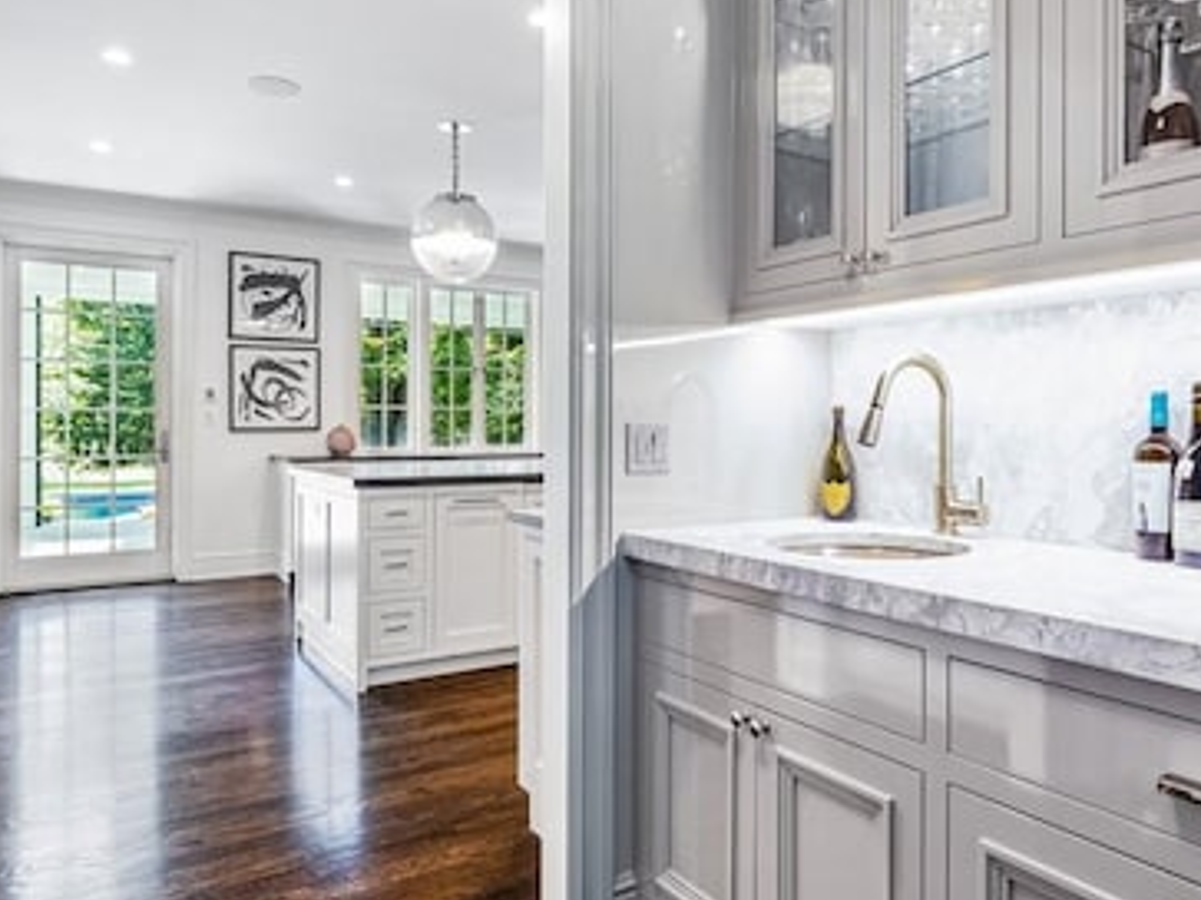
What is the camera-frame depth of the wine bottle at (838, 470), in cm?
215.8
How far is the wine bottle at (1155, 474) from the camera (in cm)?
156.4
